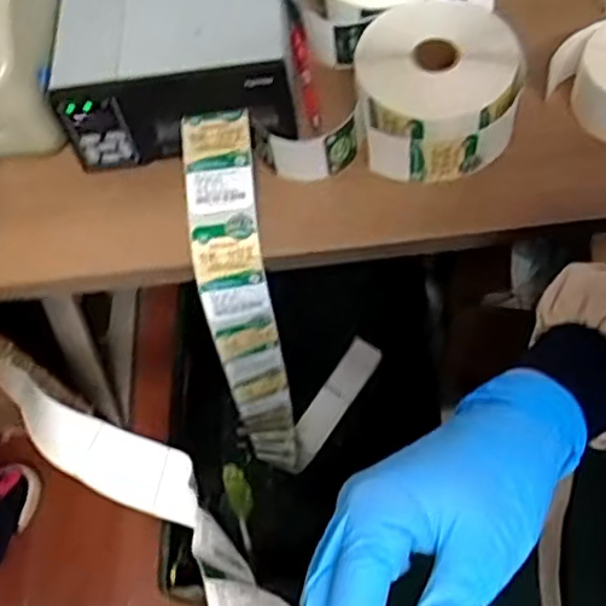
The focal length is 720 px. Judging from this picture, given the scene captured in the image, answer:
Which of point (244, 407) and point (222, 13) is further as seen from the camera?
point (244, 407)

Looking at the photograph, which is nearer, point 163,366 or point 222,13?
point 222,13

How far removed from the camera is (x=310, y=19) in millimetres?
733

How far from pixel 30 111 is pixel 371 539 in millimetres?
571

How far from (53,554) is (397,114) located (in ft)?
3.73

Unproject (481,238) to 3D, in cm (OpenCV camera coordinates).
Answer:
(16.9, -6.2, 67.0)

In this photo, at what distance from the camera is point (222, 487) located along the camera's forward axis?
1.40m

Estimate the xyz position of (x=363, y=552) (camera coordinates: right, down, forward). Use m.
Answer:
(0.023, 0.092, 0.272)

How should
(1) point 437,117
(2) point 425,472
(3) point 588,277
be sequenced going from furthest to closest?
(1) point 437,117, (3) point 588,277, (2) point 425,472

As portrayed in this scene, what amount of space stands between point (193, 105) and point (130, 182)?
0.342 ft

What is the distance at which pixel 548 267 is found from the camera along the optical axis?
1.26 meters

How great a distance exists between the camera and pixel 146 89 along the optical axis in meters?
0.68

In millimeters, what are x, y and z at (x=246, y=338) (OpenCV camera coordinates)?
(-58, 36, 762)

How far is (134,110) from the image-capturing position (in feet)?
2.29

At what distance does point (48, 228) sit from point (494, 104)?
1.445 ft

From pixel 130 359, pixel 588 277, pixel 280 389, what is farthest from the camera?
pixel 130 359

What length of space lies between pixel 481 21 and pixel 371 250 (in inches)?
9.90

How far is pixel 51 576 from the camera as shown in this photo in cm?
140.5

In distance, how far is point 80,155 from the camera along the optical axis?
72.9cm

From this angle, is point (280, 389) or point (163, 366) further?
point (163, 366)

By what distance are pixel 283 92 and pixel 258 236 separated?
0.14 meters

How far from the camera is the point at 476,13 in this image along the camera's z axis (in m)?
0.69

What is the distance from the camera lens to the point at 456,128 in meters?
0.65
